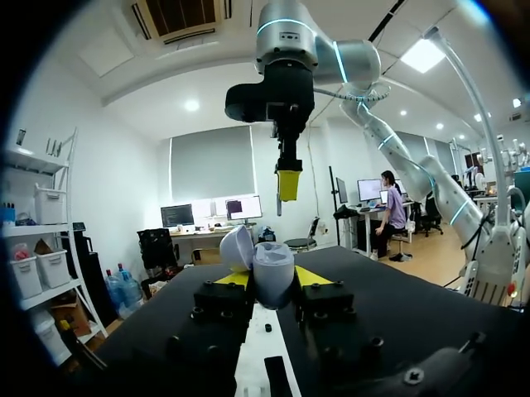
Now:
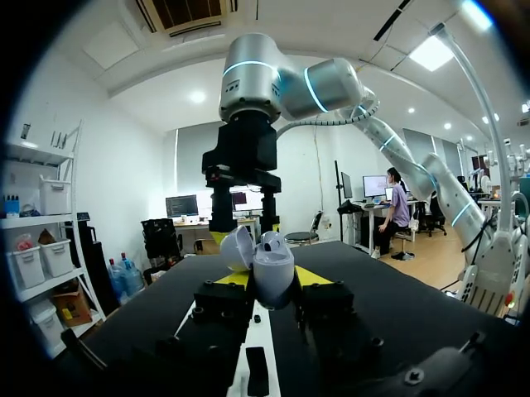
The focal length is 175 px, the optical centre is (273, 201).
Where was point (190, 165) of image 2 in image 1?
[184, 174]
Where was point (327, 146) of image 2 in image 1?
[321, 152]
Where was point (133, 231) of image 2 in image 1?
[129, 242]
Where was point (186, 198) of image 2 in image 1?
[182, 208]
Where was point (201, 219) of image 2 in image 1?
[197, 228]
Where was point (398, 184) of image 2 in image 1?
[393, 186]
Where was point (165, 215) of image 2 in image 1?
[160, 225]
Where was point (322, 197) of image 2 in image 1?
[317, 203]
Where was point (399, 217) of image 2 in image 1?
[395, 219]
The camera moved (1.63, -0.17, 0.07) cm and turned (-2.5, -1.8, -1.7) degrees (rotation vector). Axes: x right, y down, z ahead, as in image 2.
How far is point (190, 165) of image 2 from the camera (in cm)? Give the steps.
Same point in image 1: (184, 174)
Lens distortion: too large to triangulate
Depth by eye ≈ 288.3 cm
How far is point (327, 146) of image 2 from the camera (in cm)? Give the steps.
Same point in image 1: (321, 152)
Lens distortion: small
Without the rotation = (321, 152) rotated by (2.5, 1.8, 1.7) degrees = (329, 145)
Shift in x = 329 - 327 = 2 px, too small to triangulate
Depth by eye ≈ 307.3 cm
